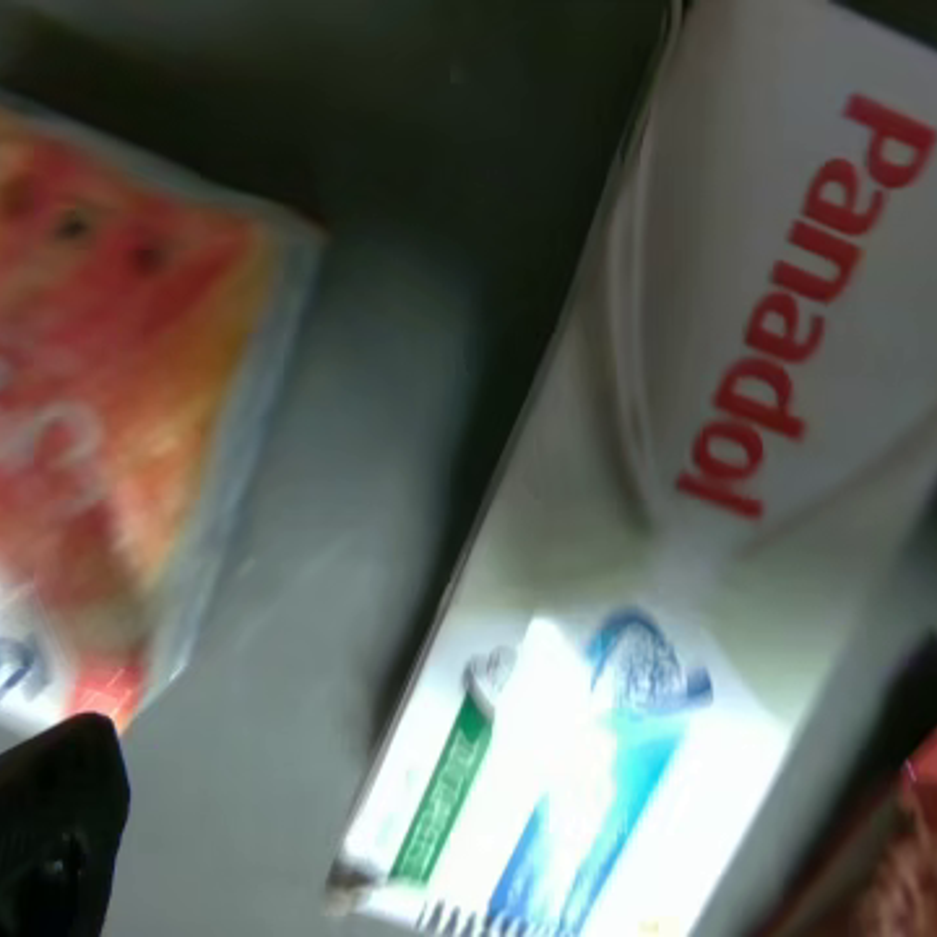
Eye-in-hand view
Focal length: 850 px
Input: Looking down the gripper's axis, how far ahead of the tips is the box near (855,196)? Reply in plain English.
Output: Projected onto the approach axis, the distance from the fingertips to the box near (855,196) comes to 3.6 cm.
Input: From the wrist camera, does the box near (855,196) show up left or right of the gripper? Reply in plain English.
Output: Compared with the jaws, the box near (855,196) is off to the right.
